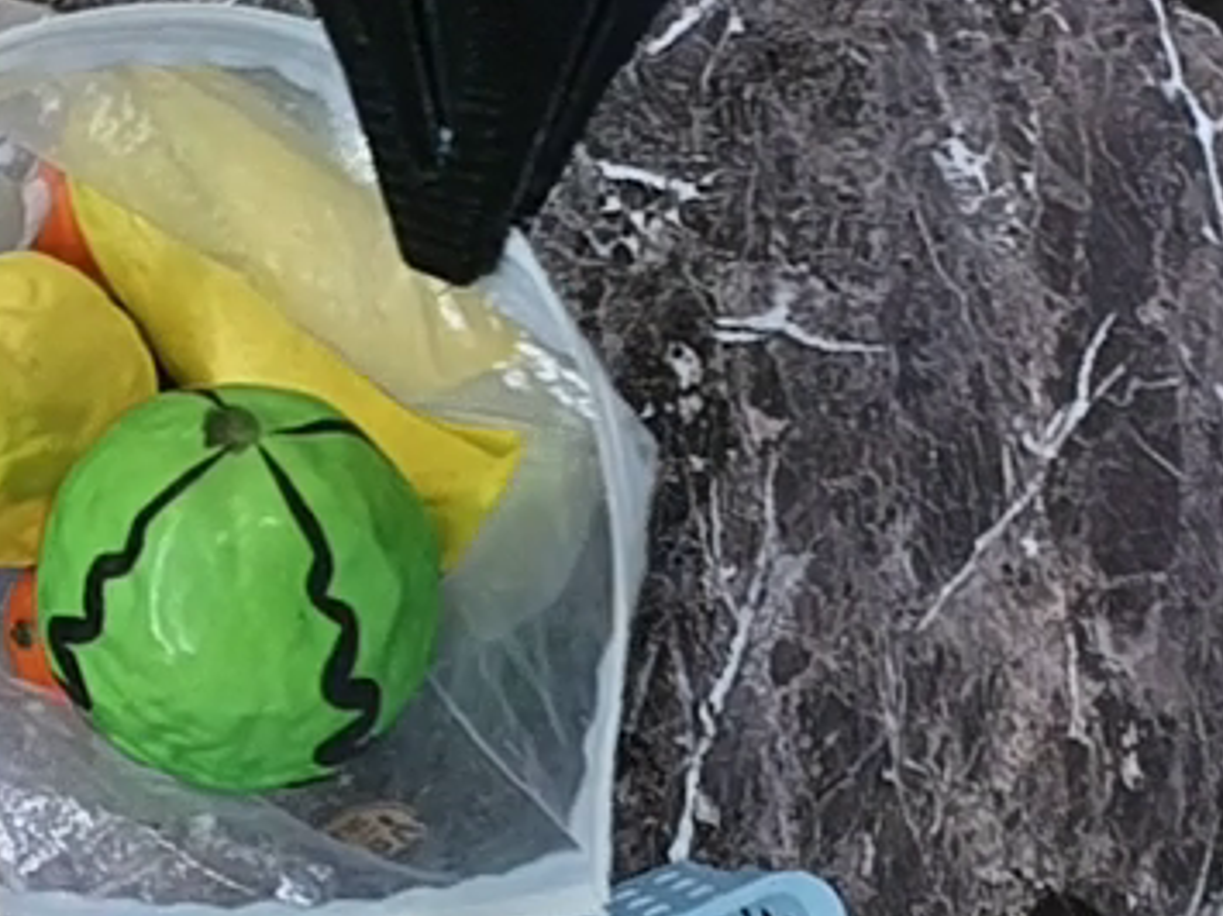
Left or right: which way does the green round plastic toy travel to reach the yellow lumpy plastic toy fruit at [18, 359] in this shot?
left
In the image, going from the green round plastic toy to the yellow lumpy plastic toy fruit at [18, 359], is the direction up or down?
up
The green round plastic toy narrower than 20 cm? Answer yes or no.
yes
